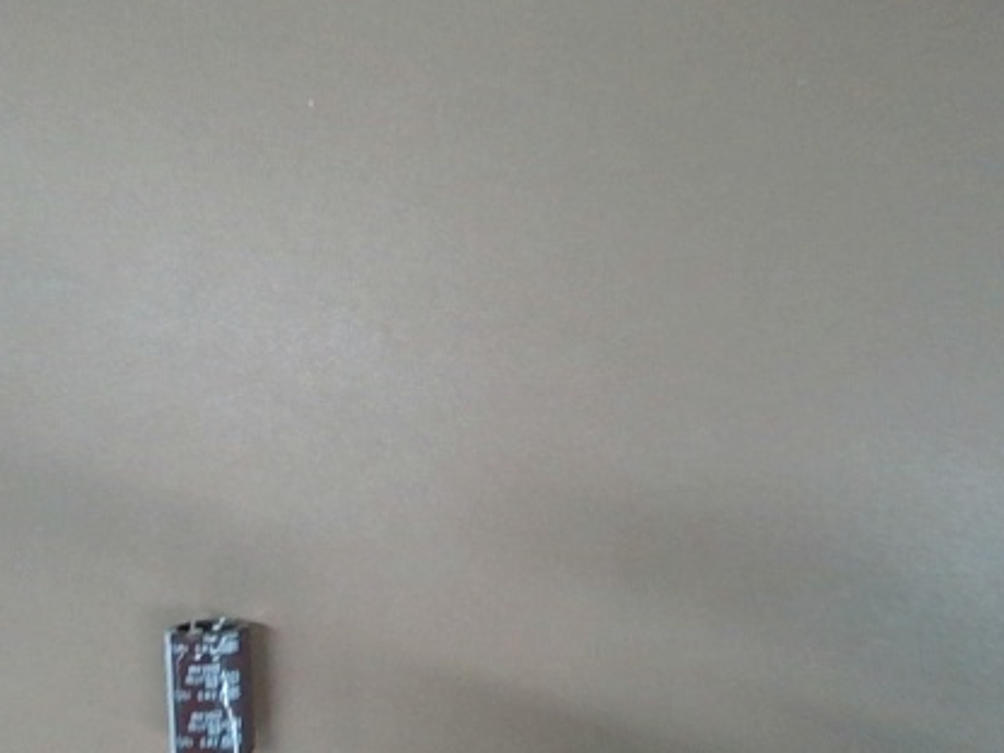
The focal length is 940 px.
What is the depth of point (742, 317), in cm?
30.9
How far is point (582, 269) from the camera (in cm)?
31.6
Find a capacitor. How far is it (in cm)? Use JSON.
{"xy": [203, 652], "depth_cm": 32.0}
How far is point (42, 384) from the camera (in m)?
0.351
